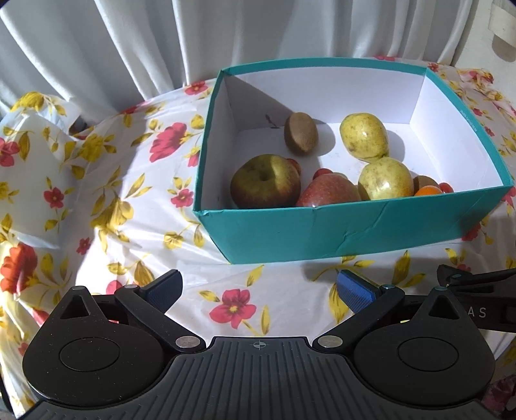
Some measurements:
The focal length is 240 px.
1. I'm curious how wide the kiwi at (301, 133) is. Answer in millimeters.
~43 mm.
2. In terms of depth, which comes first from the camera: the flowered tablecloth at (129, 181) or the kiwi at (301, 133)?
The kiwi.
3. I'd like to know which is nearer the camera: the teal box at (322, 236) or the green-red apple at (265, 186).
The teal box.
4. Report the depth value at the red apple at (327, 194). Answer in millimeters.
~193 mm.
